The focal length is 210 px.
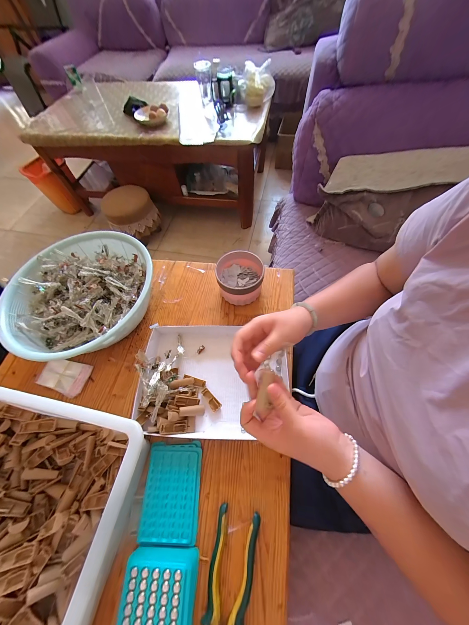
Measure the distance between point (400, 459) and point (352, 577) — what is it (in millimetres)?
333

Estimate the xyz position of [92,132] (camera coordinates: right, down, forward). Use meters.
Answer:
(-0.742, -0.941, 1.080)

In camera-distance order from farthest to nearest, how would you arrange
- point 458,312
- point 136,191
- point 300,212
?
1. point 136,191
2. point 300,212
3. point 458,312

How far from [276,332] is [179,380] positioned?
0.24 metres

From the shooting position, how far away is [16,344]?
40.3cm

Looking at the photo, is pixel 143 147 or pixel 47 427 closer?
pixel 47 427

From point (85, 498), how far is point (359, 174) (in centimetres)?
99.5

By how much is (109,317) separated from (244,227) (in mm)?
1161

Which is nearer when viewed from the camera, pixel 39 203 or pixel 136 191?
pixel 136 191

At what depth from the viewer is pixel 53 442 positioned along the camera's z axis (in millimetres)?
355

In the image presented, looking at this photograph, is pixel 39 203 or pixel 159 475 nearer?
pixel 159 475

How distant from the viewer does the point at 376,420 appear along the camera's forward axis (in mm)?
274

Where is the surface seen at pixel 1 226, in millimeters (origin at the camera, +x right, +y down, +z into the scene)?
(-1892, -695, 1674)

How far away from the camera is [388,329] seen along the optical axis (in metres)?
0.25

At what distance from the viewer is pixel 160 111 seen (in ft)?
3.64

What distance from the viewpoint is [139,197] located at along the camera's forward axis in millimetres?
1276

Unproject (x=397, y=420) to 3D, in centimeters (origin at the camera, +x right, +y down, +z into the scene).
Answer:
(17.1, 11.4, 21.7)

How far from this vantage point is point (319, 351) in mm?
456

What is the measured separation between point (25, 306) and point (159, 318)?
29.3 cm

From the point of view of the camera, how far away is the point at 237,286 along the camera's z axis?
0.53 m

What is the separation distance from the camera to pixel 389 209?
606 millimetres

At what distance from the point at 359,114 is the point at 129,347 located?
919 mm

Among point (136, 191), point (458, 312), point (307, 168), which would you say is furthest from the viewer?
point (136, 191)
